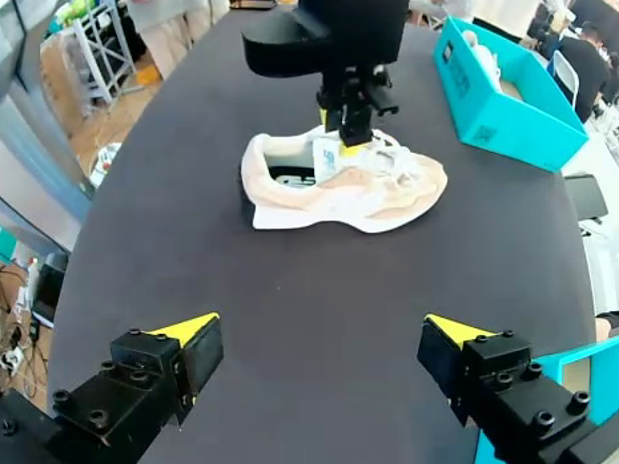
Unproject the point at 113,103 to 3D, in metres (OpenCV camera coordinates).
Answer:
(-1.464, -0.922, 1.534)

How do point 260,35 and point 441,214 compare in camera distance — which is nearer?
point 260,35

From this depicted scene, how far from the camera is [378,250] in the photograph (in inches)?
14.65

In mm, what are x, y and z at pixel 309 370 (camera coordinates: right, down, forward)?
(-1, 165, 305)

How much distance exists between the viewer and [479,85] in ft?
1.277

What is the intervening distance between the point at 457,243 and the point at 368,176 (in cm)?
19.5

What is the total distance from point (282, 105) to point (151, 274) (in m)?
0.365

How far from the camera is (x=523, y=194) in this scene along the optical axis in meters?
0.432

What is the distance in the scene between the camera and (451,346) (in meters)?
0.079

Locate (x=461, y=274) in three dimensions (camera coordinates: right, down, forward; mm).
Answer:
(219, 64, 362)

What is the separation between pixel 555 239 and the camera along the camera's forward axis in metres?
0.394

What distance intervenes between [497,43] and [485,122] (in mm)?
394

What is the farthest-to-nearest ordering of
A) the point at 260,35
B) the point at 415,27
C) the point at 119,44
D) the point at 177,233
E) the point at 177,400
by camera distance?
the point at 119,44
the point at 415,27
the point at 177,233
the point at 260,35
the point at 177,400

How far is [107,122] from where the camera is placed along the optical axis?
145.6 cm

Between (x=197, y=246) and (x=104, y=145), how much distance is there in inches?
64.53

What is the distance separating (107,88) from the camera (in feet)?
4.749

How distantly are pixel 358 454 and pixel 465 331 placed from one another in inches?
11.64

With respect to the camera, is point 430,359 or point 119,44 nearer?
point 430,359

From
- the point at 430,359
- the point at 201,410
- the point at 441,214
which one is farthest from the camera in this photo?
the point at 441,214

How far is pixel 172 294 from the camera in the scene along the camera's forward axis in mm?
330

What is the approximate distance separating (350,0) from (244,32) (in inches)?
3.04

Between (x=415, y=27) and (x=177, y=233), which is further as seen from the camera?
(x=415, y=27)

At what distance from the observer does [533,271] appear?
366 mm
